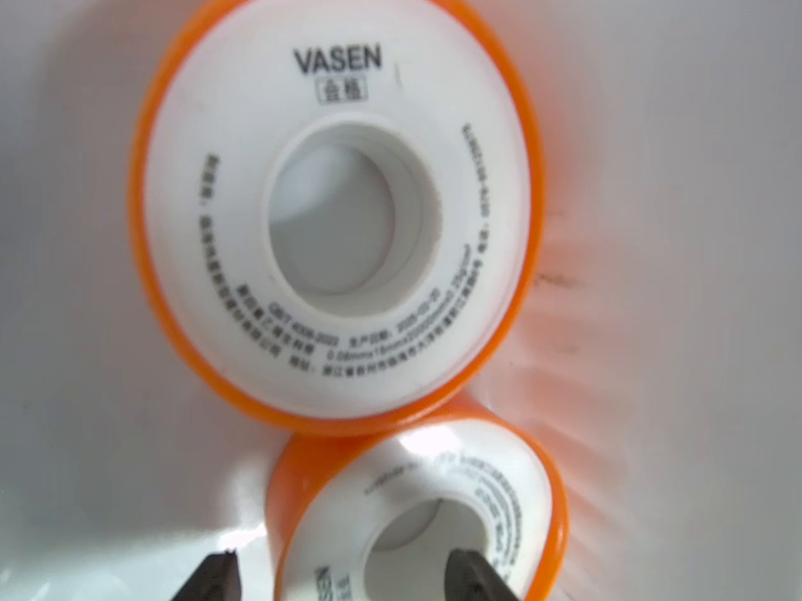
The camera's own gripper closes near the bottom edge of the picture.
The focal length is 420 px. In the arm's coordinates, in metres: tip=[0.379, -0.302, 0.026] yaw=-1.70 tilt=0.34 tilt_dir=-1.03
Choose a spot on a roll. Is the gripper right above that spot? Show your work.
Roll: pixel (335, 182)
Where the gripper would land: (354, 574)
Error right in the image ≈ -0.001 m
Error up in the image ≈ 0.080 m
Image right, in the arm's axes = (cos(yaw), sin(yaw)) = (cos(-1.70), sin(-1.70)) = (-0.129, -0.992)
Image up, in the arm's axes = (-sin(yaw), cos(yaw)) = (0.992, -0.129)
Move = error right · image right + error up · image up = -0.001 · (-0.129, -0.992) + 0.080 · (0.992, -0.129) = (0.079, -0.009) m
Target = tip + move = (0.379, -0.302) + (0.079, -0.009) = (0.458, -0.311) m
Length of the move = √(0.079² + (-0.009)²) = 0.080 m
Lined up (within 0.02 m)? 0.080 ≥ 0.02, so no
